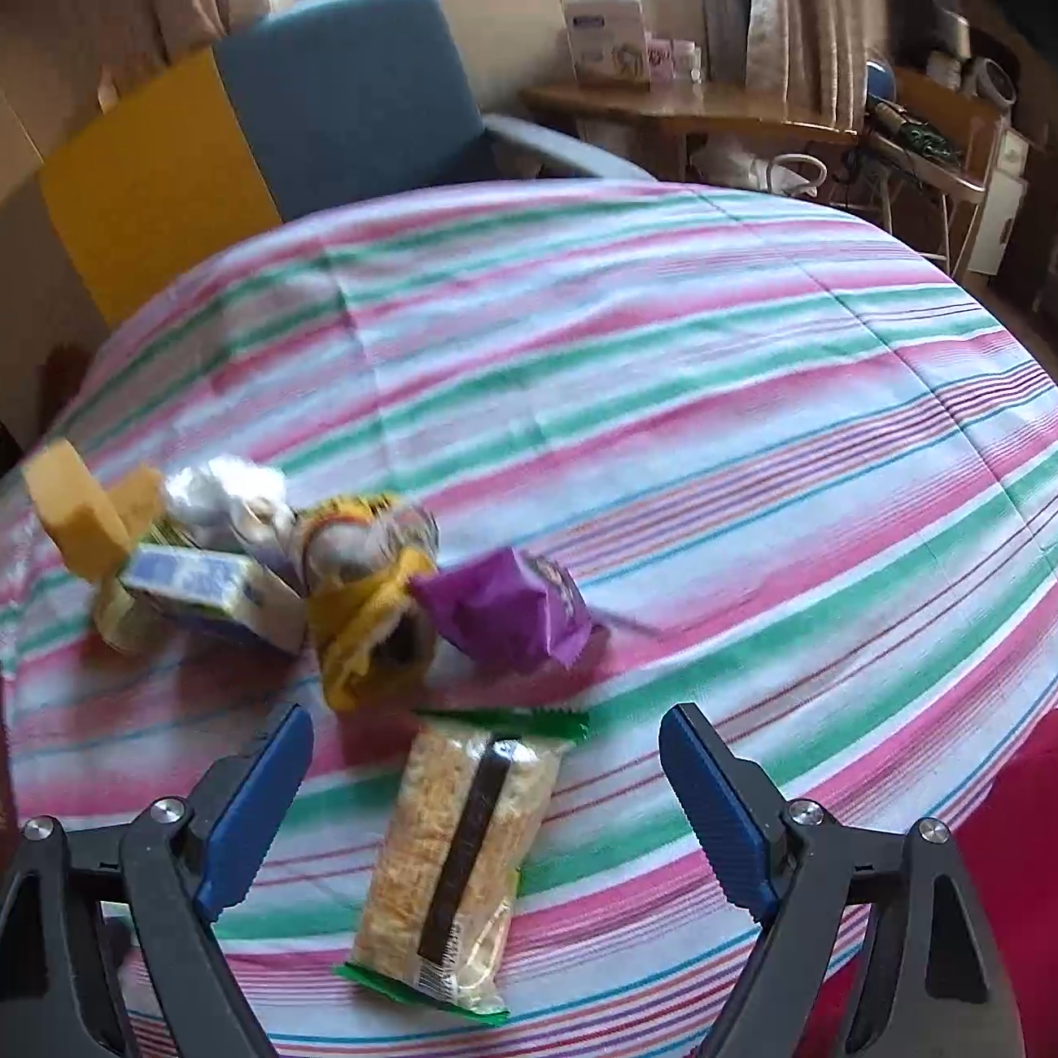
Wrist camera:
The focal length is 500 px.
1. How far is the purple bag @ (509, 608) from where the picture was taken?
15.4 cm
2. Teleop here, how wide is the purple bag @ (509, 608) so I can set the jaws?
4.5 cm
